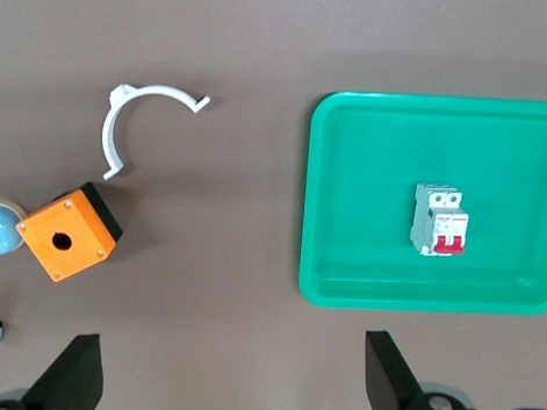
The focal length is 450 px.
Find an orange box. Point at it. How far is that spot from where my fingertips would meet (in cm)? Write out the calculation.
Where the fingertips would meet: at (233, 340), depth ≈ 16.4 cm
Orange box: at (72, 234), depth ≈ 48.4 cm
Forward = object depth − fingertip depth = 48.4 − 16.4 = 32.0 cm
Right of the fingertips ≈ -19.5 cm
Down from the fingertips ≈ 0.2 cm
Straight-line distance = √(forward² + right² + down²) = √(32.0² + (-19.5)² + 0.2²) = 37.5 cm
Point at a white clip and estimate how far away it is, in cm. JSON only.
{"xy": [124, 93], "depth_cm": 48.8}
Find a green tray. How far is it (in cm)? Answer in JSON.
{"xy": [524, 160], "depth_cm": 52.5}
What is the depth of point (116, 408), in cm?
63.3
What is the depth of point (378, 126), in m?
0.513
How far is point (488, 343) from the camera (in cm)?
60.2
